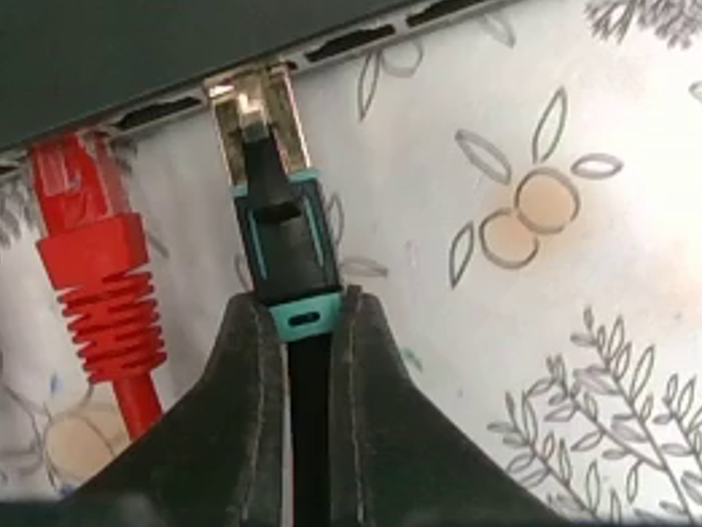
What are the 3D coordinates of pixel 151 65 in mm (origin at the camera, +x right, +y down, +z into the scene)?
(-25, -25, 133)

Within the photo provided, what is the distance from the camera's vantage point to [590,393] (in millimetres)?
161

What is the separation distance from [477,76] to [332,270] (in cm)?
4.2

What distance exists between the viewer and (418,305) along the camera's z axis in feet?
0.536

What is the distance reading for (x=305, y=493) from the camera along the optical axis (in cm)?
13.2

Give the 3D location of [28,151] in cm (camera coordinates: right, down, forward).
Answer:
(-4.4, -1.5, 14.1)

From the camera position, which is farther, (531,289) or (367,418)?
(531,289)

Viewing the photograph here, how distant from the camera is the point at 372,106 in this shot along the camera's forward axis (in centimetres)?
16.1

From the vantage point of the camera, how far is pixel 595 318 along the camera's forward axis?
0.160 m

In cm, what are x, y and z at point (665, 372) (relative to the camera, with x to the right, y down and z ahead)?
(4.7, 1.6, 16.0)

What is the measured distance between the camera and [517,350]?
16.2cm

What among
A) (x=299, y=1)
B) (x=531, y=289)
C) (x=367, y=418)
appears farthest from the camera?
(x=531, y=289)

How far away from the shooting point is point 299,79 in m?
0.163

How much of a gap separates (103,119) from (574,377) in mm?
79

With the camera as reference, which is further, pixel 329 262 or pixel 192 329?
pixel 192 329

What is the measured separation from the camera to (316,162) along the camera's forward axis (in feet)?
0.535

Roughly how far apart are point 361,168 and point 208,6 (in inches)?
1.59

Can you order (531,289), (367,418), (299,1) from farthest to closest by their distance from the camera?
(531,289)
(299,1)
(367,418)

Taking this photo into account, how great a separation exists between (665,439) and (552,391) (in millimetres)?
18

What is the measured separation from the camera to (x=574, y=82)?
15.8 centimetres

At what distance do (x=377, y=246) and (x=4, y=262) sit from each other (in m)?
0.061

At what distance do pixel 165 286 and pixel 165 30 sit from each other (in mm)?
48

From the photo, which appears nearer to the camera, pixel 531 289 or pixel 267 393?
pixel 267 393
